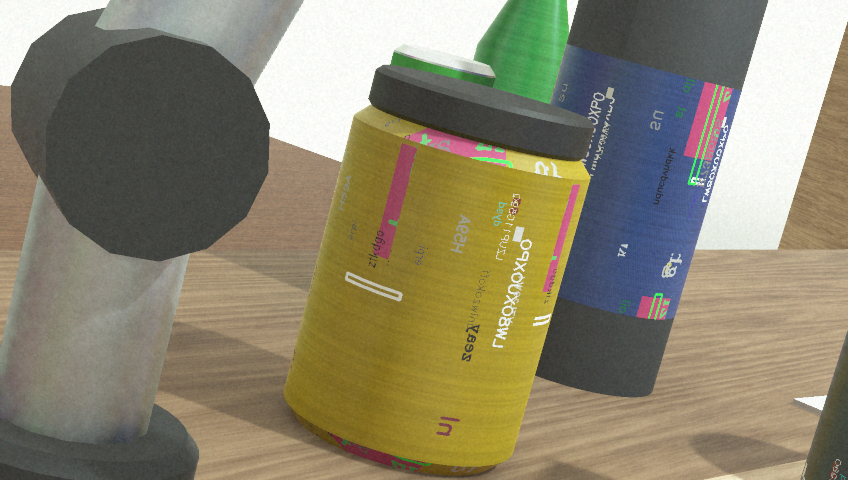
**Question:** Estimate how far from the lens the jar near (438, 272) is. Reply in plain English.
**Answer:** The picture puts the jar near (438, 272) at a depth of 51.2 centimetres.

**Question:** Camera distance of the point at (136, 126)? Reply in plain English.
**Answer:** The camera depth at the point at (136, 126) is 35.0 centimetres.

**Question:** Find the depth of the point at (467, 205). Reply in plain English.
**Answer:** The picture puts the point at (467, 205) at a depth of 50.8 centimetres.

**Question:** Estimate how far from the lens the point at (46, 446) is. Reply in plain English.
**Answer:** From the lens, the point at (46, 446) is about 36.5 centimetres away.

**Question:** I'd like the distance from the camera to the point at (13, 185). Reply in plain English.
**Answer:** The z-distance from the camera to the point at (13, 185) is 409.0 centimetres.

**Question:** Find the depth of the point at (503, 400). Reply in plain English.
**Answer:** Seen from the camera, the point at (503, 400) lies at a depth of 53.4 centimetres.

